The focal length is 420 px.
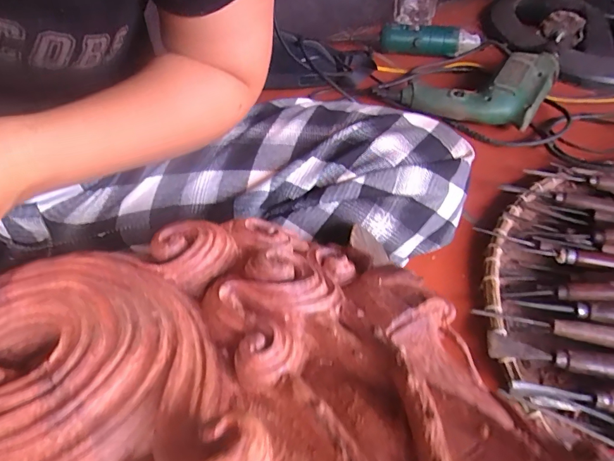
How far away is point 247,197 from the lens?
14.82 inches

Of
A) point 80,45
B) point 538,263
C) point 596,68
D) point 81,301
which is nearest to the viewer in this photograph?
point 81,301

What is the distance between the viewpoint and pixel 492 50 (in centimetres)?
71.7

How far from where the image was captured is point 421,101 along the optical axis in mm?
617

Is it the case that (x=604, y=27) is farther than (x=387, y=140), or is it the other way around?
(x=604, y=27)

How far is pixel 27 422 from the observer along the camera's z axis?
14.9 cm

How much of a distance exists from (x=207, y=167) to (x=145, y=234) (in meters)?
0.089

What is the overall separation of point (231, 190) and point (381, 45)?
0.521m

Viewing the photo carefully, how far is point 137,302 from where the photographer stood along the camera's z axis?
18.8 centimetres

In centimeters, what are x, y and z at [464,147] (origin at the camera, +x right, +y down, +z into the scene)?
(15.6, -8.1, 41.4)

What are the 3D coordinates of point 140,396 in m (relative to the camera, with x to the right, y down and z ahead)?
(-0.062, 0.061, 0.155)

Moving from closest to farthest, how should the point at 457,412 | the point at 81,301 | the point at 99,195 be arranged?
the point at 457,412
the point at 81,301
the point at 99,195

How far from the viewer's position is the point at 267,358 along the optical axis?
0.565 feet

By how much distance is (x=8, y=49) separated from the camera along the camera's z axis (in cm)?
20.6

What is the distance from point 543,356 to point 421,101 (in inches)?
15.28

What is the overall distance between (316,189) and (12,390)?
0.281 meters

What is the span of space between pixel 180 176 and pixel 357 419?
0.299m

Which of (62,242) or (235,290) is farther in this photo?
(62,242)

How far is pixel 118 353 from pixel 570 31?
0.844 meters

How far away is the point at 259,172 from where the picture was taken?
1.288ft

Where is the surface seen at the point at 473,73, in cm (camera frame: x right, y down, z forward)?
(28.6, -26.8, 72.0)

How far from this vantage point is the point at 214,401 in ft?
0.529

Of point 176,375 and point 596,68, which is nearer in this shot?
point 176,375
